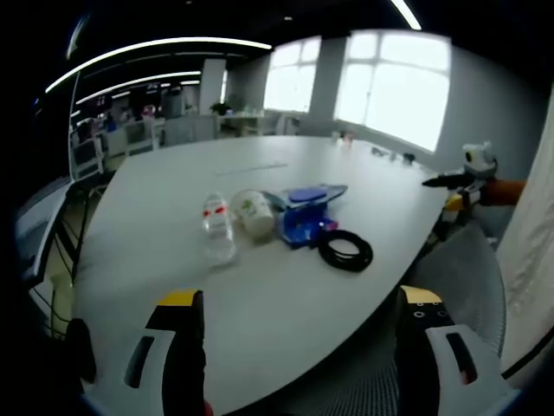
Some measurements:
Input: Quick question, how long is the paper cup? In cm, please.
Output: 9.9 cm
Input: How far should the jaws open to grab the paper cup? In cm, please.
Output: 6.0 cm
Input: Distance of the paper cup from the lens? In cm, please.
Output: 33.2 cm
